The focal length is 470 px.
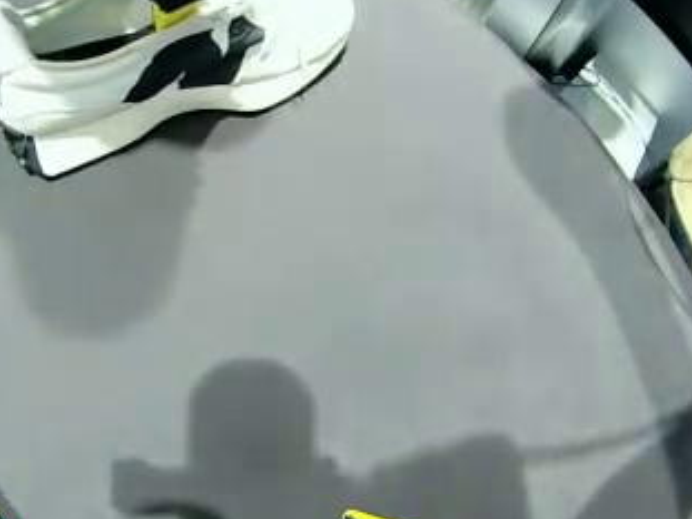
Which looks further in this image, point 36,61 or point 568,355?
point 568,355

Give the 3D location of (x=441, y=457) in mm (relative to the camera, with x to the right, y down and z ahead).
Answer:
(68, 121, 282)

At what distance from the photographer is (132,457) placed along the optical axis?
0.229 metres

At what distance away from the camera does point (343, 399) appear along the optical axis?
277mm

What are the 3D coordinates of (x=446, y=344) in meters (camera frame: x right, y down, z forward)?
(0.069, 0.053, 0.310)

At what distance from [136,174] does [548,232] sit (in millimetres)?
324

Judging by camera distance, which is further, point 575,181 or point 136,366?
point 575,181

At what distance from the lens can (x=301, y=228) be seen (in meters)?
0.312

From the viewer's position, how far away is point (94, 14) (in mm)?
261

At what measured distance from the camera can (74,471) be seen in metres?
0.215

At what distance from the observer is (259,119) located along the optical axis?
338mm

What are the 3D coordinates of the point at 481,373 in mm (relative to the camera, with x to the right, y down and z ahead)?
(97, 72, 311)

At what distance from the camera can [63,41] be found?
0.859ft

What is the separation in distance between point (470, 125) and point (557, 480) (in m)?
0.286

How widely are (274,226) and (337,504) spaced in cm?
17.9

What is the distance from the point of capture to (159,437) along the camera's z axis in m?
0.238

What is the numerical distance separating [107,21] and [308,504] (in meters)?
0.343

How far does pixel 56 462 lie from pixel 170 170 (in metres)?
0.205

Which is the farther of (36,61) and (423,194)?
(423,194)

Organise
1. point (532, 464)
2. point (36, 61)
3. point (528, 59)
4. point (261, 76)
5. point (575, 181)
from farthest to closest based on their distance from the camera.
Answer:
point (528, 59) > point (575, 181) > point (261, 76) > point (532, 464) > point (36, 61)

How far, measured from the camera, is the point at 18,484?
0.201 meters

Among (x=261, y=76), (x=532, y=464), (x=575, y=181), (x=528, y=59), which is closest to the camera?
(x=532, y=464)
